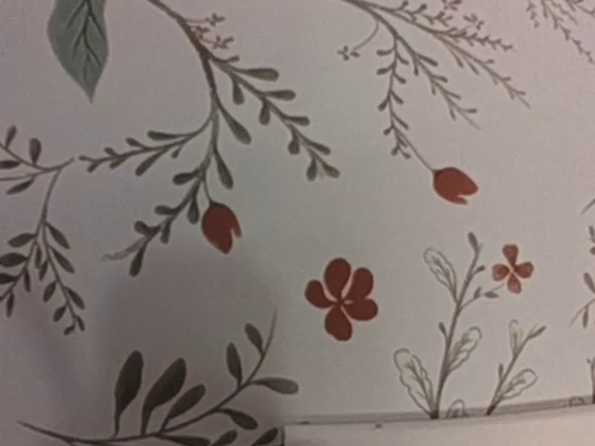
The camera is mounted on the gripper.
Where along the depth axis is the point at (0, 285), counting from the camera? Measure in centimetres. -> 9.5cm
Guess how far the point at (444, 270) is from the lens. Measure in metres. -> 0.114m
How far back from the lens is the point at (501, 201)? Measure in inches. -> 4.7in
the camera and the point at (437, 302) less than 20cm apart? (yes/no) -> Yes
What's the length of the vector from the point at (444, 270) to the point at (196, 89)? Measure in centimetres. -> 7.2cm
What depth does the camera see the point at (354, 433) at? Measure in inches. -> 4.1in
